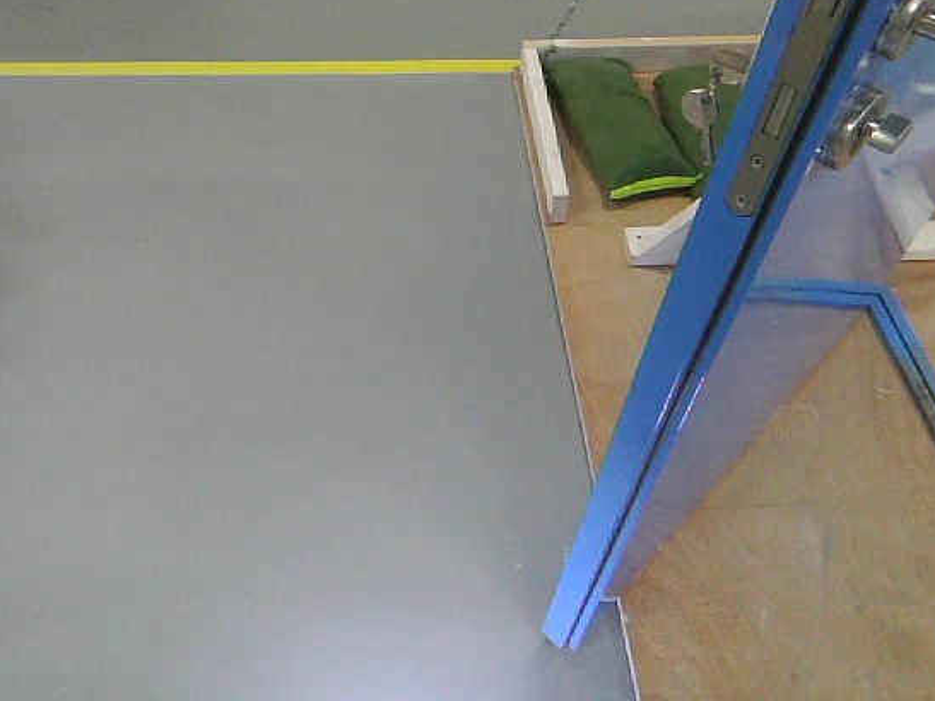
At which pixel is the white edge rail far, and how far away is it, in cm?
(665, 53), 206.3 cm
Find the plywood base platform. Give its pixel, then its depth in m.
(821, 561), 1.293 m
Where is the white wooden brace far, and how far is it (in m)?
(923, 233), 1.675 m
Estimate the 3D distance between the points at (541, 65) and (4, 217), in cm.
127.4
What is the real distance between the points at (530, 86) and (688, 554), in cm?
111.6
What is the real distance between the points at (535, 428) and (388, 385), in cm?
27.5
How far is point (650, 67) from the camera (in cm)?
207.2
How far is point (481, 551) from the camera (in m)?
1.328
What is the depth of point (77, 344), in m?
1.609
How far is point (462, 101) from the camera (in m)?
2.034
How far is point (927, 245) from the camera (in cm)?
164.0
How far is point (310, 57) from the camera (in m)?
2.148
